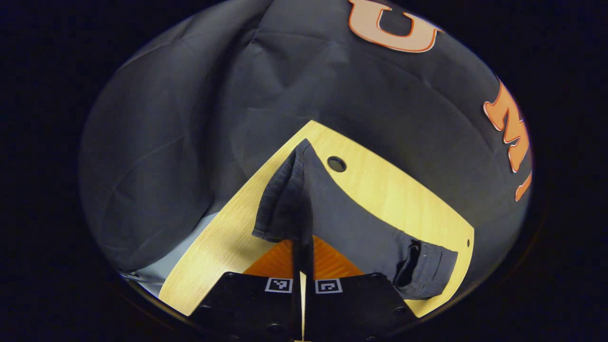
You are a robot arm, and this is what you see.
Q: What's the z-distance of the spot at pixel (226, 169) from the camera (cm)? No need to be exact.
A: Maybe 72 centimetres.
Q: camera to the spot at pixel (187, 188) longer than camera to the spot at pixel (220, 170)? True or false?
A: False
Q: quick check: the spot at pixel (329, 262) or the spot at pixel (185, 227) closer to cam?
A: It looks like the spot at pixel (329, 262) is nearer.
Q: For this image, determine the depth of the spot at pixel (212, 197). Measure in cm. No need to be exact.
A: Around 75 centimetres.
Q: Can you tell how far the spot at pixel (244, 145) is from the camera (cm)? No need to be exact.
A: The camera is 62 centimetres from the spot at pixel (244, 145).
